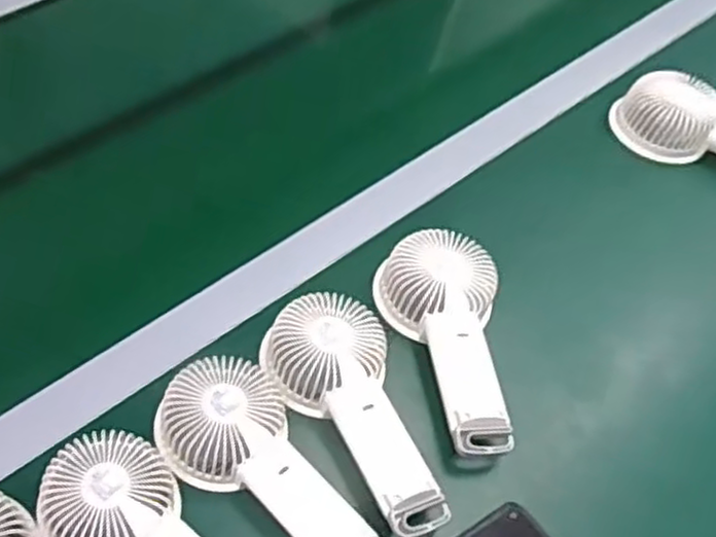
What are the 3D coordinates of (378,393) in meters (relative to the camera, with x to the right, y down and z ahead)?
(0.012, 0.085, 0.502)

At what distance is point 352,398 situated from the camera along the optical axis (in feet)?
1.62

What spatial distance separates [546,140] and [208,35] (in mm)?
464

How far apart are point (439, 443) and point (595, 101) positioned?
1.386ft

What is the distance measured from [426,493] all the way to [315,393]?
99 mm

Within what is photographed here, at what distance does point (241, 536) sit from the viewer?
457 millimetres

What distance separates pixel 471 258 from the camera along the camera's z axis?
0.58m

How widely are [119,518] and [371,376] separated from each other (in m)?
0.19

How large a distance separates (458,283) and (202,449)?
224mm

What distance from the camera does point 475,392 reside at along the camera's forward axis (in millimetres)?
526

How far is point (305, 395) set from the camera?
0.51 meters

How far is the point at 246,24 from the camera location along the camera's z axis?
3.329 ft

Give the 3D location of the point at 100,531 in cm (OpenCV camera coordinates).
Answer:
(-15.2, 15.6, 40.7)

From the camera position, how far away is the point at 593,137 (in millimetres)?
765

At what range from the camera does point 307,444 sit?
50.7cm

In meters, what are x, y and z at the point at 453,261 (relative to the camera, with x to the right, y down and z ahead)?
(0.066, -0.002, 0.572)

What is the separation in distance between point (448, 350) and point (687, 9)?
0.64 m

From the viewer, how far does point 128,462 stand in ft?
1.41
